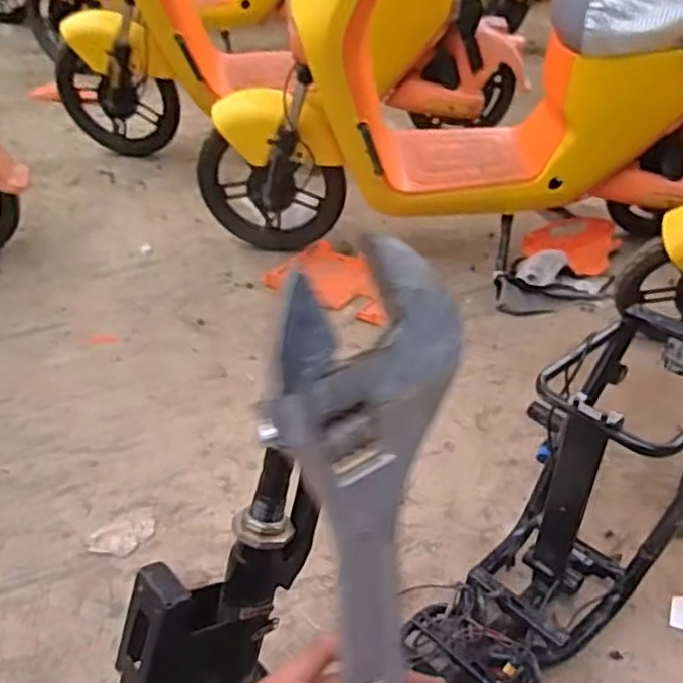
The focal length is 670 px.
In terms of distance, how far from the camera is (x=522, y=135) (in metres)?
1.843

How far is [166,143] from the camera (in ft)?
8.165

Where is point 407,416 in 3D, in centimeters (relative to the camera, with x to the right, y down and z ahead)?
(3.1, 3.6, 29.3)

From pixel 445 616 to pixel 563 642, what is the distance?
18.3 cm

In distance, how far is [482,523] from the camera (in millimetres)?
1172

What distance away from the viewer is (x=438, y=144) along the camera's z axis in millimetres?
1869

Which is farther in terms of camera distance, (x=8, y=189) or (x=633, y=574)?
(x=8, y=189)

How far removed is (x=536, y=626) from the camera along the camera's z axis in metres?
0.936

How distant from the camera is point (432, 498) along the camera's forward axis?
1.217 m

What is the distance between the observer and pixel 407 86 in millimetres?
2339

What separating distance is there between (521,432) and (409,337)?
1181mm

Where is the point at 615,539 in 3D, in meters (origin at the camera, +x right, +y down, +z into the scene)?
(0.507, 0.367, 1.145)

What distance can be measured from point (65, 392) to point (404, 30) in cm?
146.9

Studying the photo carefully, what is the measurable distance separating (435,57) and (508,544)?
1758 mm

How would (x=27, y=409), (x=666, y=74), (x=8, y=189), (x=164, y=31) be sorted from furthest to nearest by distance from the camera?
(x=164, y=31) → (x=8, y=189) → (x=666, y=74) → (x=27, y=409)

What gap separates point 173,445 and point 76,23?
1398mm

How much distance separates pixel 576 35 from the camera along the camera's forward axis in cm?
156.0

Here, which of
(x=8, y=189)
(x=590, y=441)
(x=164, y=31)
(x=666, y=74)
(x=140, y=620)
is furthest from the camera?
(x=164, y=31)

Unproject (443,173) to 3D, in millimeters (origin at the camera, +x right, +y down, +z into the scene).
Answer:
(270, -402, 1801)

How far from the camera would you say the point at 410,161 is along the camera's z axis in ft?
6.024

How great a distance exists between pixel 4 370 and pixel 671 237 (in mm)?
1450

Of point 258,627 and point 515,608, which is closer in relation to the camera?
point 258,627
